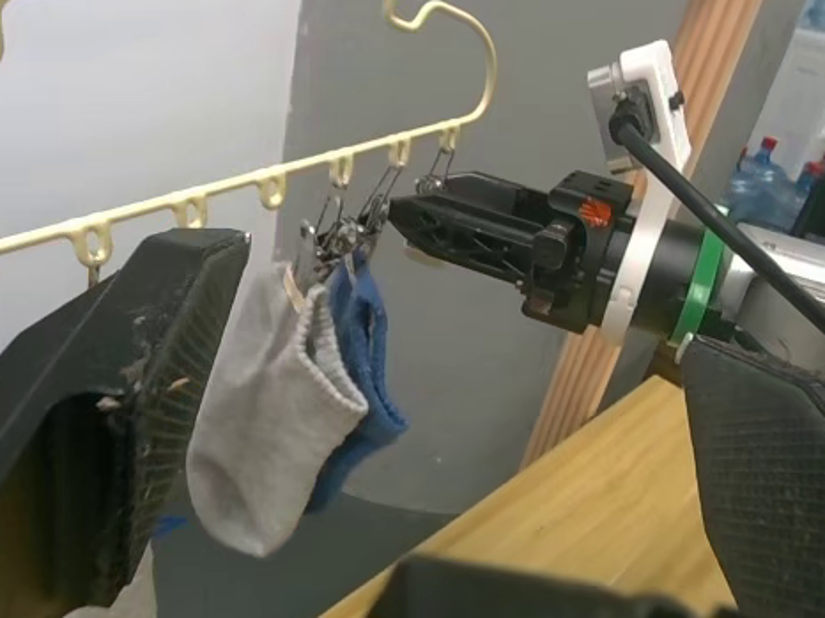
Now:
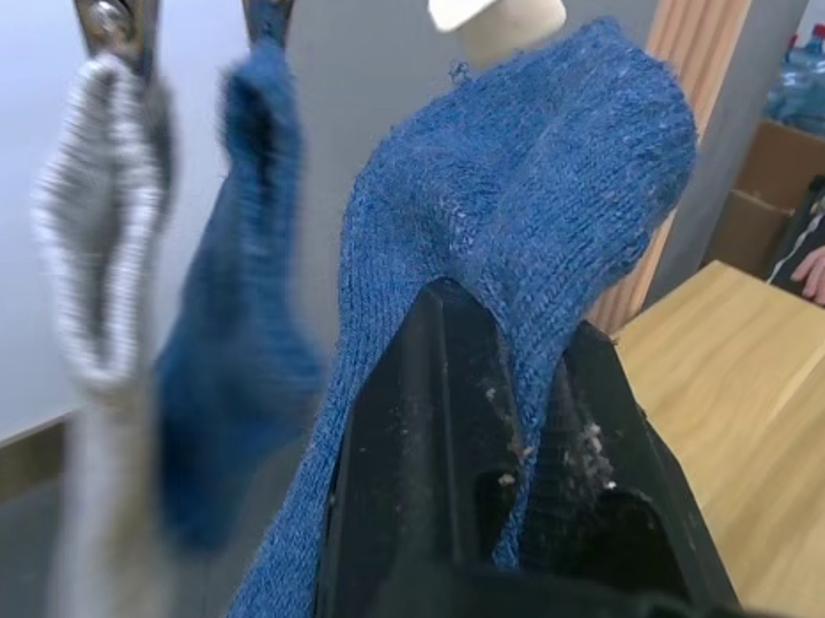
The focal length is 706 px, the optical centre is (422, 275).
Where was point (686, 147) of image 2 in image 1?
moved
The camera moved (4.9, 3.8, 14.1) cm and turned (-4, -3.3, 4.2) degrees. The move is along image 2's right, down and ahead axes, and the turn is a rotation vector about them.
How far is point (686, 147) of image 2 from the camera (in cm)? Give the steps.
Same point in image 1: it moved, so can't triangulate
Depth by eye: about 8.2 cm
